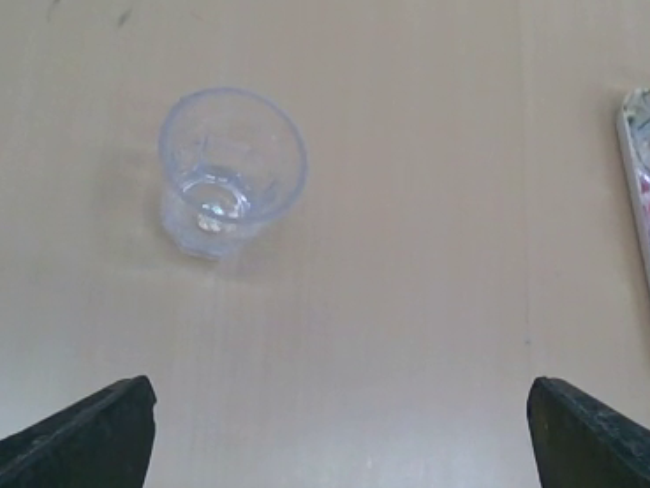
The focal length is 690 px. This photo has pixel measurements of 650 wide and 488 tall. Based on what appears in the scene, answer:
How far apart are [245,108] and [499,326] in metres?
0.190

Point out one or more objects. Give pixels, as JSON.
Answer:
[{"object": "lone glass", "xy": [233, 171]}]

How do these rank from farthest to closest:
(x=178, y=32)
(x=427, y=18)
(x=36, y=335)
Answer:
(x=427, y=18), (x=178, y=32), (x=36, y=335)

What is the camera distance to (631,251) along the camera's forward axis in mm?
452

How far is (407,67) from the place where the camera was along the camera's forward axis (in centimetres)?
44.3

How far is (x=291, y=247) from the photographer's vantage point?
0.373 metres

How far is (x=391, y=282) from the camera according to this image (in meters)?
0.385

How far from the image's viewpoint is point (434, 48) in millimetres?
456

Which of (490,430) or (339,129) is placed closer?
(490,430)

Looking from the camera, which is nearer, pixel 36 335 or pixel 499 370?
pixel 36 335

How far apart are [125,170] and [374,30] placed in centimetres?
18.3

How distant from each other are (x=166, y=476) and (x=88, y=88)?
0.654 feet

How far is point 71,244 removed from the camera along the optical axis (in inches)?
13.28

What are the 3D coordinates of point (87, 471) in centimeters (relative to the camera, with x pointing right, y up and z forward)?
(-4.0, -3.9, 11.6)

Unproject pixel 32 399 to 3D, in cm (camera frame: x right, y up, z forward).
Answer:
(-12.9, -6.9, 30.7)

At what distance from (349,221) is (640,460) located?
1.001 ft

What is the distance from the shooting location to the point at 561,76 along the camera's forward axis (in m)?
0.485

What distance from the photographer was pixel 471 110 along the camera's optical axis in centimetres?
44.7
